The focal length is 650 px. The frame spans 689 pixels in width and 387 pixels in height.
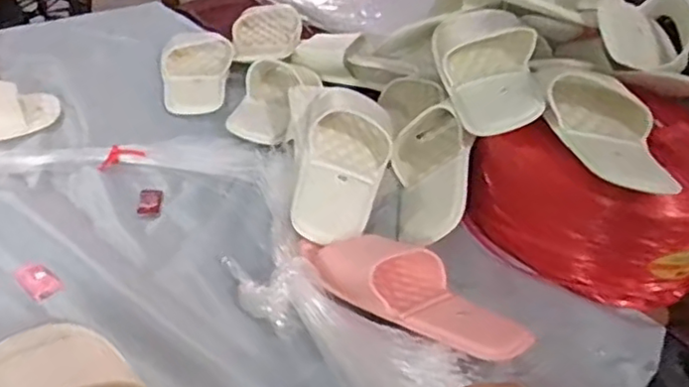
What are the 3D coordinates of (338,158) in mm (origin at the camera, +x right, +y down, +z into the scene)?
(-7, -39, 721)

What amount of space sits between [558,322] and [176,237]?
0.390 m

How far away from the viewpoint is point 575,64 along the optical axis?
29.40 inches

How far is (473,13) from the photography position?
33.17 inches

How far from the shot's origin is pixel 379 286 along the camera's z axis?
0.626 m

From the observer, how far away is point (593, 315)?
25.87 inches

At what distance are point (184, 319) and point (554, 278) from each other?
0.389 meters

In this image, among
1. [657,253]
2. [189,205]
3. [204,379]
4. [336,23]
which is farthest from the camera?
[336,23]

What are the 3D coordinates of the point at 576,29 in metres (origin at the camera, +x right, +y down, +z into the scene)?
(0.281, -0.199, 0.791)

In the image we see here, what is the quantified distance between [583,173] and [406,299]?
20.5 centimetres

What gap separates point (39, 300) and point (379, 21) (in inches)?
31.23

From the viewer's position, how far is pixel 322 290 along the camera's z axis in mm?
613

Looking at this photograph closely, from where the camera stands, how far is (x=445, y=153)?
773 mm

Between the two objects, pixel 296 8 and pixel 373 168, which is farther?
pixel 296 8

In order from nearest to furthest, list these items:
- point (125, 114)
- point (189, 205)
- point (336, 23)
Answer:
point (189, 205) → point (125, 114) → point (336, 23)

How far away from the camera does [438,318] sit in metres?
0.577

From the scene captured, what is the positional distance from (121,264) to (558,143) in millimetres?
442

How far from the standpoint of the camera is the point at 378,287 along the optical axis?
2.048 feet

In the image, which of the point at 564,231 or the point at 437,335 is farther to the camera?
the point at 564,231

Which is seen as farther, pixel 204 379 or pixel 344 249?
pixel 344 249

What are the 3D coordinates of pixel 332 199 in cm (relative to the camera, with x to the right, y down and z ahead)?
(-1.3, 0.7, 68.9)

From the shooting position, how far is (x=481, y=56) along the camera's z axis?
0.803 m

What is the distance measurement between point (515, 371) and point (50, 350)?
15.52 inches
